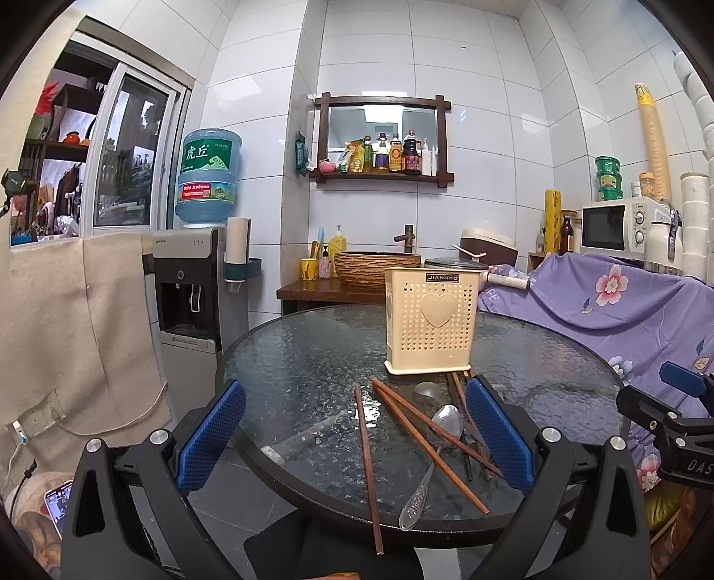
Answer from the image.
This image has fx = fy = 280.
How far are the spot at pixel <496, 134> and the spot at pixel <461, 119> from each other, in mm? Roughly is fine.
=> 229mm
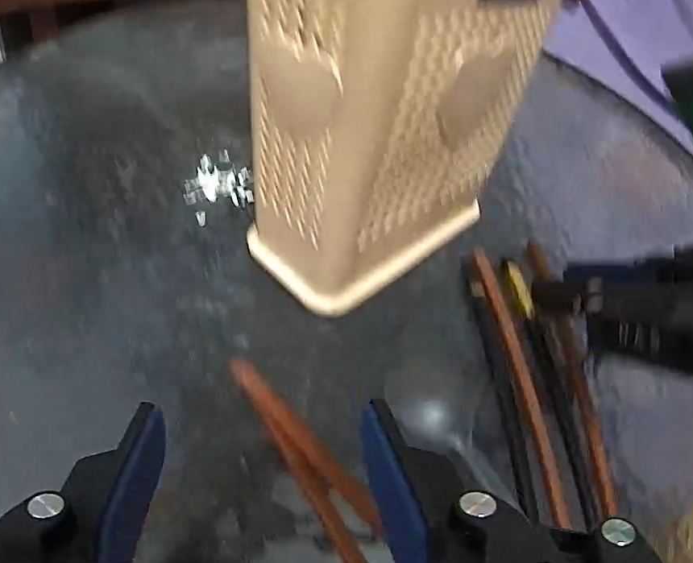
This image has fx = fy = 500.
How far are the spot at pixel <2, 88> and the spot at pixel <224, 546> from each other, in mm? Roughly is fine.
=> 403mm
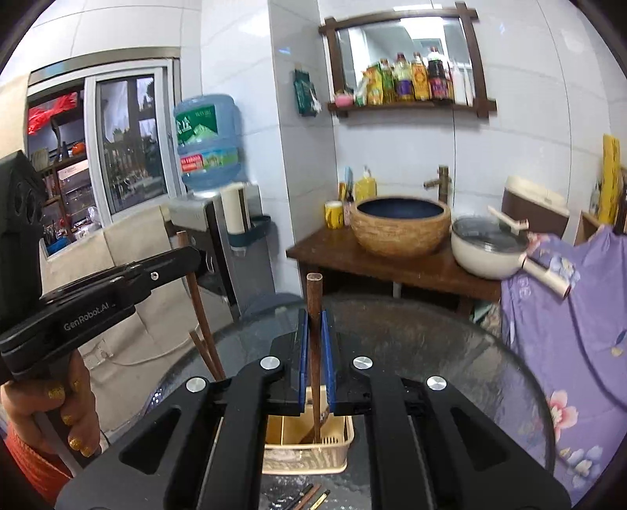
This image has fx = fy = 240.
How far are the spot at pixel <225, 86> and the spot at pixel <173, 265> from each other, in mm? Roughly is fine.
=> 1098mm
